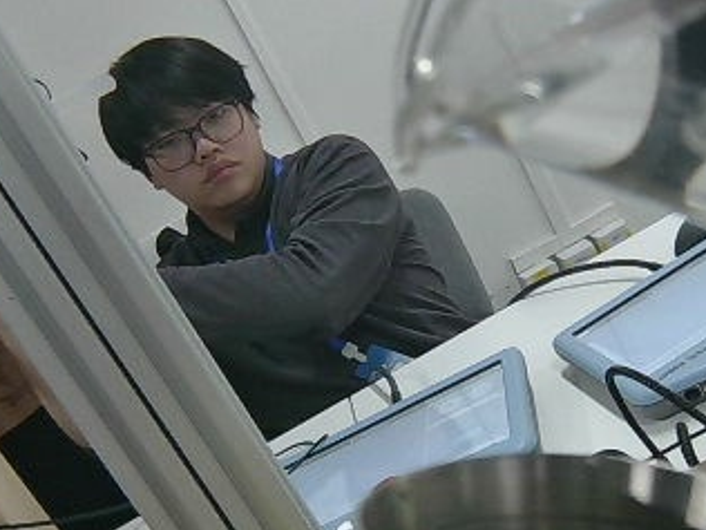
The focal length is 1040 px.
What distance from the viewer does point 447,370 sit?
1.118 meters

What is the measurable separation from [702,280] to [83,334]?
63.3 centimetres

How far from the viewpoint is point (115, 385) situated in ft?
1.545

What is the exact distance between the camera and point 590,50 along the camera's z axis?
98 millimetres

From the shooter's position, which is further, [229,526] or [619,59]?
[229,526]

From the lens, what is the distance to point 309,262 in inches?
50.90

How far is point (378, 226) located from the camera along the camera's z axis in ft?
4.403

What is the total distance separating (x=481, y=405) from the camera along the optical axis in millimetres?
927

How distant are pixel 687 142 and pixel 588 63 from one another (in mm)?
13

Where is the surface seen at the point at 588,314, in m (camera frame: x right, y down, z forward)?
(0.228, 0.047, 0.988)

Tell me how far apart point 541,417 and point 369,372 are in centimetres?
43.9

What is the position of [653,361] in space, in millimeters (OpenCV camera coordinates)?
(250, 80, 843)

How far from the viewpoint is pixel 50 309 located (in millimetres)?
462

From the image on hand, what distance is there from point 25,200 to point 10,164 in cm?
1.6

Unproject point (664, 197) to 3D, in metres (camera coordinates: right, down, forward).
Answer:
(0.031, -0.007, 0.100)

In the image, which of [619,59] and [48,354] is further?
[48,354]

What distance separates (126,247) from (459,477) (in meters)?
0.246

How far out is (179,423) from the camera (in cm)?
47.7

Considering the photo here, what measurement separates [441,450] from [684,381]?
0.733 feet

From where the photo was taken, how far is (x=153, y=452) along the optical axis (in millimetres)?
479
